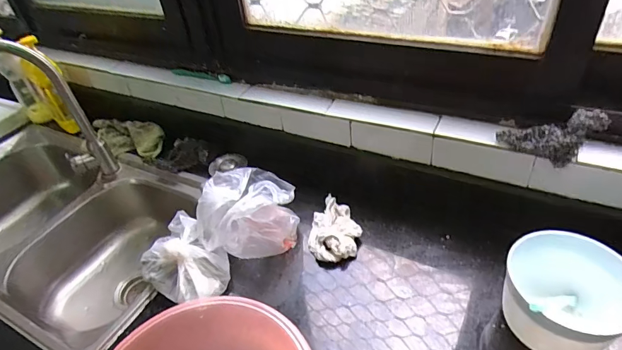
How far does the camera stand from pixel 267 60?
82.6 centimetres

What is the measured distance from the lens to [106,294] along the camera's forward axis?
92.4cm

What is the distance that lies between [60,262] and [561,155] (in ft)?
3.266

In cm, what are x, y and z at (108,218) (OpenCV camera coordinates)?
(-48.5, 10.3, 96.0)

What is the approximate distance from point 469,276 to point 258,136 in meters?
0.503

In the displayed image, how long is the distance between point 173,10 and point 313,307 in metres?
0.708

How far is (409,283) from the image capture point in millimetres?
636

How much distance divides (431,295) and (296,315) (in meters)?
0.209

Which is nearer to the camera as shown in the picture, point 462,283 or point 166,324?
point 166,324

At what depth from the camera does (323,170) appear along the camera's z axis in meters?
0.818

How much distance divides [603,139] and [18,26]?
1.488m

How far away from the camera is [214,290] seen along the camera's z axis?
634mm

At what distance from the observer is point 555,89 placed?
617 millimetres

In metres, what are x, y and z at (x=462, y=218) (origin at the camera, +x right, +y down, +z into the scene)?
(0.259, 0.075, 0.684)

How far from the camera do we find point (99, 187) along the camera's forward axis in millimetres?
949

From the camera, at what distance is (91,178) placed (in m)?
0.971

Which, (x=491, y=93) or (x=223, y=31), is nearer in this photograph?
(x=491, y=93)

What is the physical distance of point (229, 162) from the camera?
2.963ft

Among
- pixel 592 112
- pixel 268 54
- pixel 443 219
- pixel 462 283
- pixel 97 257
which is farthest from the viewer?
pixel 97 257

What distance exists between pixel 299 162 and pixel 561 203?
1.566ft

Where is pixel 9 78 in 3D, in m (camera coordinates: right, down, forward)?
(-0.848, -0.273, 1.129)

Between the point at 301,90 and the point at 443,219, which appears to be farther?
the point at 301,90

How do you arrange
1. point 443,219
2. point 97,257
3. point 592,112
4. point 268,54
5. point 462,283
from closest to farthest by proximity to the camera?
1. point 592,112
2. point 462,283
3. point 443,219
4. point 268,54
5. point 97,257
